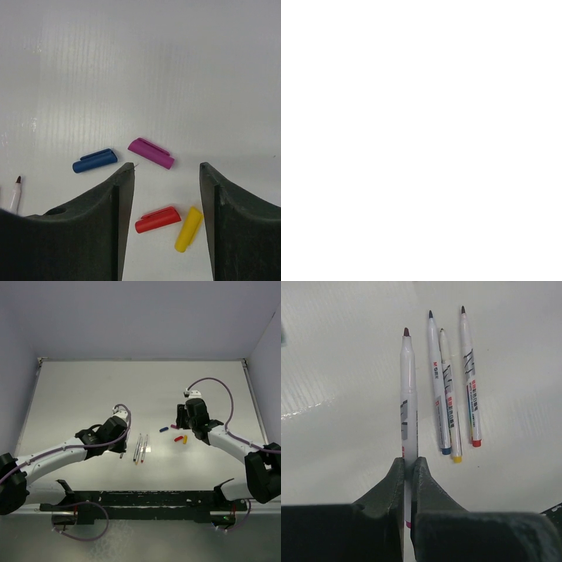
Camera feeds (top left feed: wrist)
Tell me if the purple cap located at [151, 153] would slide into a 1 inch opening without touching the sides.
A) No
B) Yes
B
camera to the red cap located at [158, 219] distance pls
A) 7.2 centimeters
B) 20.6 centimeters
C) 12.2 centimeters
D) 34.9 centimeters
B
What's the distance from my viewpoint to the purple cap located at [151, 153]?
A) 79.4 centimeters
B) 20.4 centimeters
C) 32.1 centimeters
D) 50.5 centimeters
B
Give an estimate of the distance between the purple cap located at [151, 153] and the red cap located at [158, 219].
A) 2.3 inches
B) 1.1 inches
A
